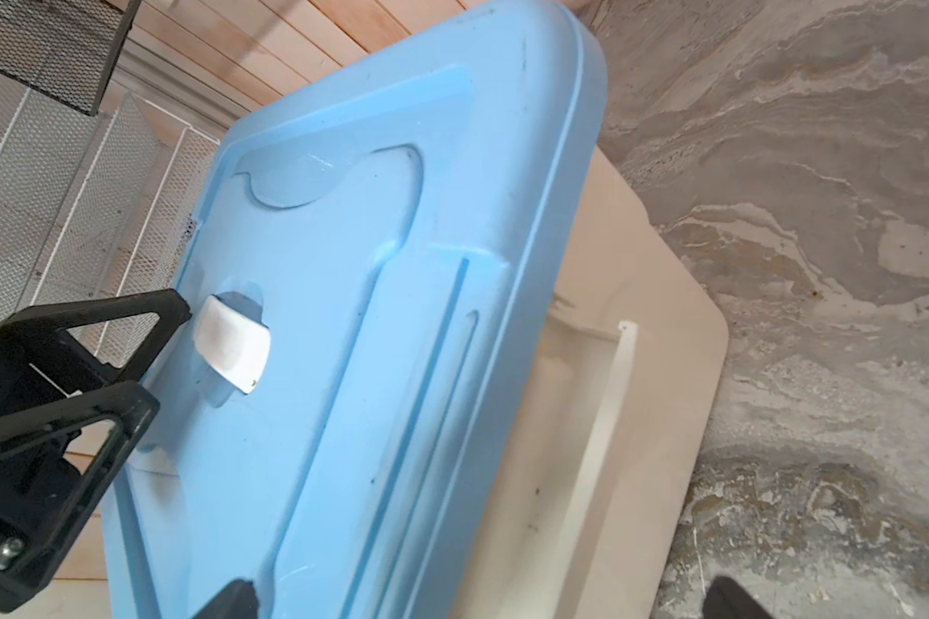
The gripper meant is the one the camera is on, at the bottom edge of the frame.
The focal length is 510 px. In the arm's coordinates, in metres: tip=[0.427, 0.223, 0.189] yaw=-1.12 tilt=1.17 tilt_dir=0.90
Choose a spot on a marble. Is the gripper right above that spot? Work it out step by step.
Marble: at (924, 138)
Going straight down, the gripper lands at: (787, 611)
Offset right in the picture ≈ 0.100 m
Offset up in the picture ≈ 0.161 m
Picture right, in the arm's axes = (cos(yaw), sin(yaw)) = (cos(-1.12), sin(-1.12)) = (0.436, -0.900)
Picture up, in the arm's axes = (-sin(yaw), cos(yaw)) = (0.900, 0.436)
Move = offset right · picture right + offset up · picture up = 0.100 · (0.436, -0.900) + 0.161 · (0.900, 0.436) = (0.189, -0.020) m
Target = tip + move = (0.427, 0.223) + (0.189, -0.020) = (0.616, 0.203) m
Length of the move = √(0.189² + (-0.020)²) = 0.190 m
Lined up (within 0.02 m)? 0.190 ≥ 0.02, so no
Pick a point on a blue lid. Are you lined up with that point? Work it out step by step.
Blue lid: at (393, 192)
Going straight down, the gripper lands at: (787, 611)
Offset right in the picture ≈ -0.026 m
Offset up in the picture ≈ 0.104 m
Picture right, in the arm's axes = (cos(yaw), sin(yaw)) = (cos(-1.12), sin(-1.12)) = (0.436, -0.900)
Picture up, in the arm's axes = (-sin(yaw), cos(yaw)) = (0.900, 0.436)
Move = offset right · picture right + offset up · picture up = -0.026 · (0.436, -0.900) + 0.104 · (0.900, 0.436) = (0.082, 0.069) m
Target = tip + move = (0.427, 0.223) + (0.082, 0.069) = (0.509, 0.292) m
Length of the move = √(0.082² + 0.069²) = 0.107 m
Lined up (within 0.02 m)? 0.107 ≥ 0.02, so no
